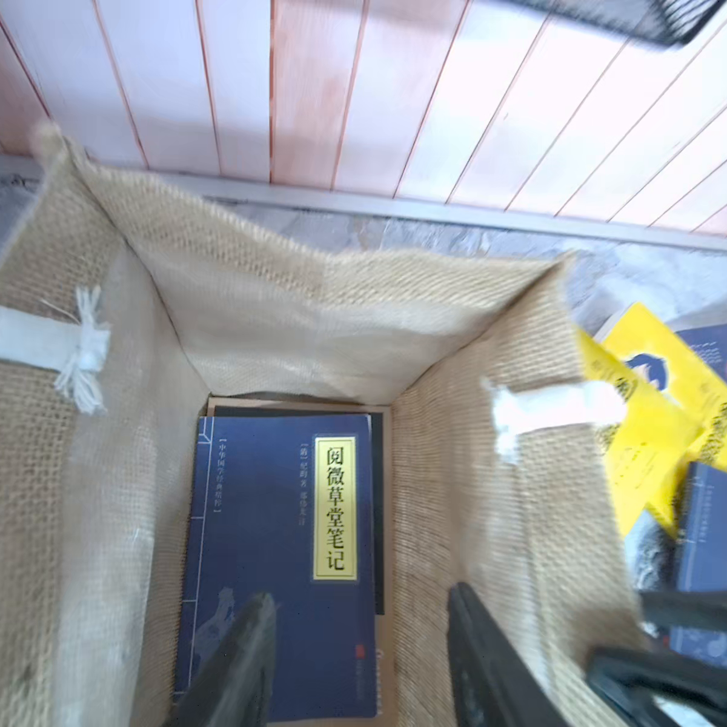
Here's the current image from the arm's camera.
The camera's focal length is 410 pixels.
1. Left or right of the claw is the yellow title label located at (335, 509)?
Left.
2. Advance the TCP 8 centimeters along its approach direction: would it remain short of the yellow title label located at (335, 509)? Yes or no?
Yes.
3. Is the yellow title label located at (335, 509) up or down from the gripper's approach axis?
Down.
